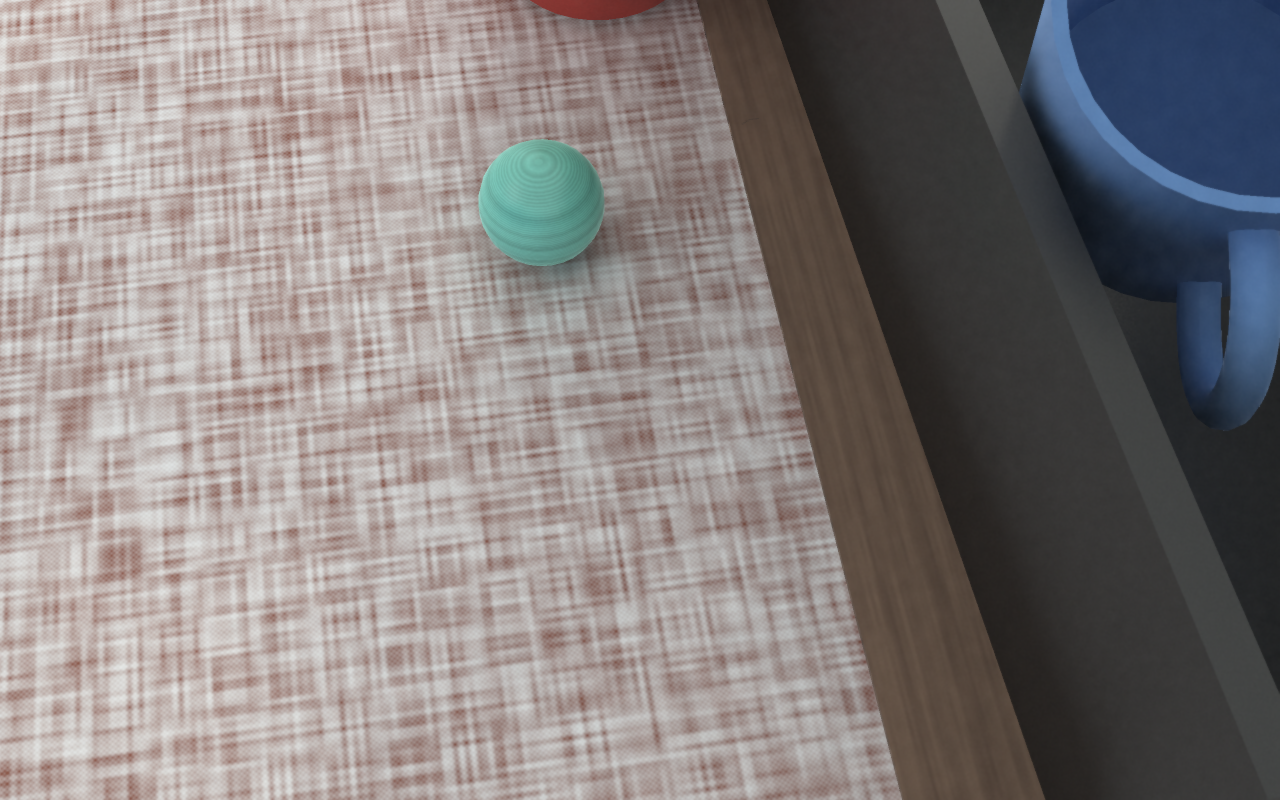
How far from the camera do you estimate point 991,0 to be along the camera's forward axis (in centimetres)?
56.4

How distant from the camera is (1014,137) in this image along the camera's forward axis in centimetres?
38.2

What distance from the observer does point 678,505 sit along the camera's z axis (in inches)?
18.71

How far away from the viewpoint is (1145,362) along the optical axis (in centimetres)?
49.3

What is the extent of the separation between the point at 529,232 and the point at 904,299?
101 millimetres

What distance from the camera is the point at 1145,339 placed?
1.629ft

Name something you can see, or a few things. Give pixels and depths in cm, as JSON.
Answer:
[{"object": "ball", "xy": [541, 202], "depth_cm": 48.9}]

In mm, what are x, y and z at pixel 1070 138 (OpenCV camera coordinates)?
(88, -54, 378)

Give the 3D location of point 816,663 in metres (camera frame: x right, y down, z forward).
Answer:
(0.043, 0.064, 0.451)

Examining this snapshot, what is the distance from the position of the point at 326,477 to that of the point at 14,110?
163mm

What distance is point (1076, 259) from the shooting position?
365mm

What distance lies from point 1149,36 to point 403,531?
226mm

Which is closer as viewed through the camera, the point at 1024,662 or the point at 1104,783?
the point at 1104,783

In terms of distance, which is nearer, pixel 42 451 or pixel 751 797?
pixel 751 797

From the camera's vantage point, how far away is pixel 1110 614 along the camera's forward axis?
0.364 m

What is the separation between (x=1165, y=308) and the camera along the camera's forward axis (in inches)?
19.76

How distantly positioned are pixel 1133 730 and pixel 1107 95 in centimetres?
17.5
